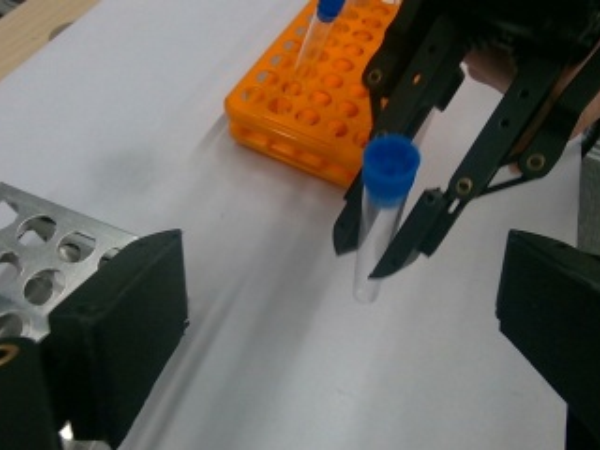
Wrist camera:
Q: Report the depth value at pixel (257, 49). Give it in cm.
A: Around 40.5 centimeters.
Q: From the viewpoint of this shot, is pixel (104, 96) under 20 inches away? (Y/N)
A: Y
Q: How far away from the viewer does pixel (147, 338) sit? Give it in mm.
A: 76 millimeters, roughly.
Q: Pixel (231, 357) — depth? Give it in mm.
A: About 252 millimeters.
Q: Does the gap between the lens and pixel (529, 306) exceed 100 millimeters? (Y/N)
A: N
